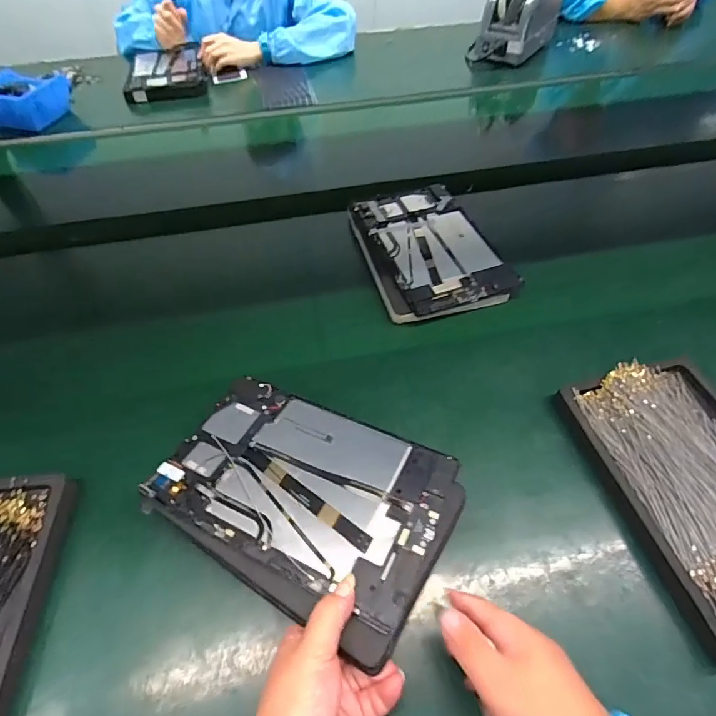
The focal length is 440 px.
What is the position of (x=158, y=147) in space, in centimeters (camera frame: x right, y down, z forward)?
(-47.1, -49.8, 104.7)

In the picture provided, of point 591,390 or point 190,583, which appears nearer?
point 190,583

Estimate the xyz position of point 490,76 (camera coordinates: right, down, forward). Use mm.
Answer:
(309, -659, 1039)

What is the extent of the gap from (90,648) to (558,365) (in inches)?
20.55

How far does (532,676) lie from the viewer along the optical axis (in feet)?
0.899

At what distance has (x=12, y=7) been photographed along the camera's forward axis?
1.262 m

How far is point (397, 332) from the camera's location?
22.38 inches

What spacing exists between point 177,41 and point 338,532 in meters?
1.102

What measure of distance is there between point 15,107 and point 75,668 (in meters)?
0.939

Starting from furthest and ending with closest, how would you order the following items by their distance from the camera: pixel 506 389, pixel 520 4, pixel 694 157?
pixel 694 157, pixel 520 4, pixel 506 389

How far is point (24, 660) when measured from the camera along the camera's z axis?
340mm

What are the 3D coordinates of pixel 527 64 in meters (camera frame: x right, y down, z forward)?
(0.423, -0.736, 1.111)

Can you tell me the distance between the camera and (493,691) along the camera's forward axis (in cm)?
27.4

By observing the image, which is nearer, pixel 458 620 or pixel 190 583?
pixel 458 620

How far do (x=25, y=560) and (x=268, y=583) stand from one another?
221 millimetres

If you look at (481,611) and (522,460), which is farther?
(522,460)

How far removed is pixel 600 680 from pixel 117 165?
3.951 ft

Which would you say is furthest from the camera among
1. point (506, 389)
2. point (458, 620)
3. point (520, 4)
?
point (520, 4)

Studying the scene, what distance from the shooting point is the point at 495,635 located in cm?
29.5

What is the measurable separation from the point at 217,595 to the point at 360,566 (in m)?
0.138

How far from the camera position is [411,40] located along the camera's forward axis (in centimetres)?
112.4

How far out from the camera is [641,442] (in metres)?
0.420

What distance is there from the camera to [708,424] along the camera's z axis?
440 millimetres
